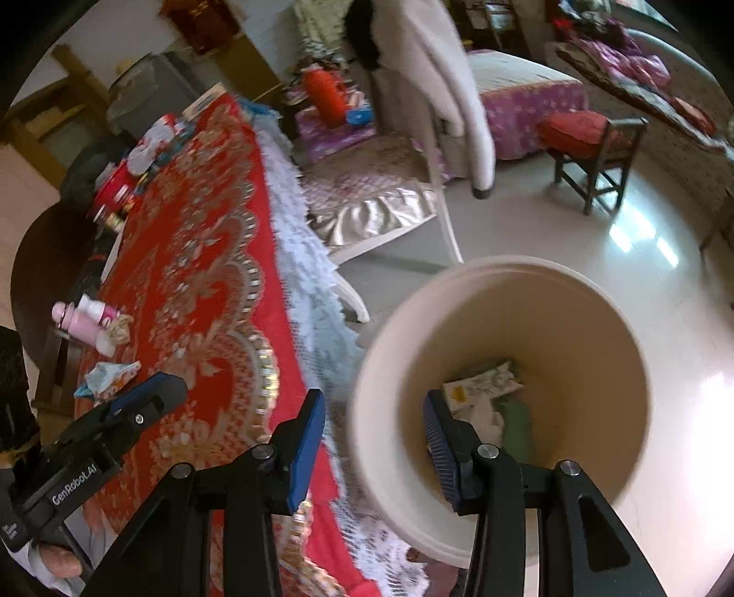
* **camera range to the point at (477, 216):** 1.102 m
* **estimated depth of the point at (371, 230):** 0.705 m
* **depth order the point at (358, 299) vs the point at (164, 208) - farther:** the point at (358, 299)
* **measured depth of the point at (541, 150):** 1.131 m
